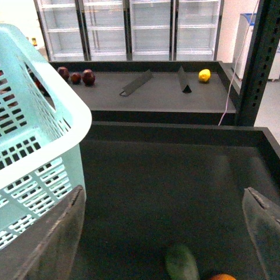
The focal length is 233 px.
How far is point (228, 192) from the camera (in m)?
0.64
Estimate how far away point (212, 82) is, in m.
1.32
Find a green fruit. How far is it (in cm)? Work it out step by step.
Position in the image: (181, 262)
Endpoints: (165, 264), (195, 261)
Apparent span = √((195 − 165)² + (264 − 261)²) = 30 px
Actual span ≈ 6.0 cm
Distance = focal length × actual span / apparent span = 233 × 6.0 / 30 = 46.6 cm
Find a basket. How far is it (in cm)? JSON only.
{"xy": [15, 134], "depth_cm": 43.0}
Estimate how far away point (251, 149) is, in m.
0.80
